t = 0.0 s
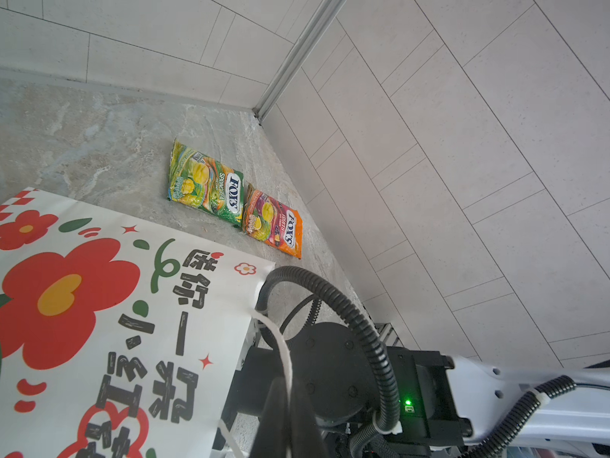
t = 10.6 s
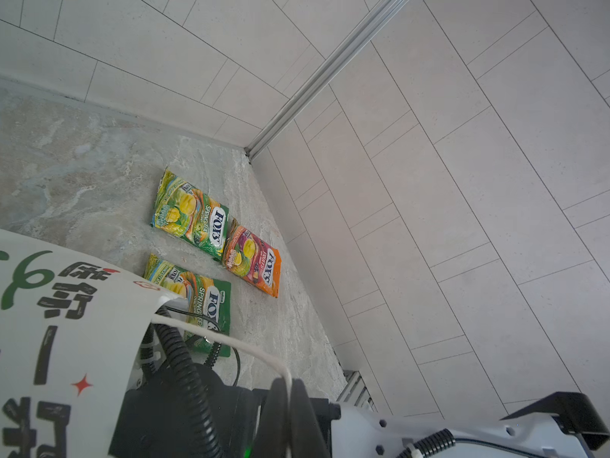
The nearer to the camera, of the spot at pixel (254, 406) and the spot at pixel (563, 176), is the spot at pixel (254, 406).
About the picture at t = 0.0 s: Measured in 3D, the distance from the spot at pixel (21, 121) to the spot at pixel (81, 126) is seven centimetres.
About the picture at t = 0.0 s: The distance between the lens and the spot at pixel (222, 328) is fifteen centimetres.
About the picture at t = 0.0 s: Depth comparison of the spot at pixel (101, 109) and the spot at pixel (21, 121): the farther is the spot at pixel (101, 109).
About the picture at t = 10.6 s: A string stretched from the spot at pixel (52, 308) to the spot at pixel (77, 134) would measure forty-eight centimetres.
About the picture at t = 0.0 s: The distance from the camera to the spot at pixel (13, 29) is thirty-six centimetres.
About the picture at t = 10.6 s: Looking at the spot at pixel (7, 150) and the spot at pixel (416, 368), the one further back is the spot at pixel (416, 368).
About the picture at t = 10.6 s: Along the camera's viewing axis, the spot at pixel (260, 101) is seventy-three centimetres out.
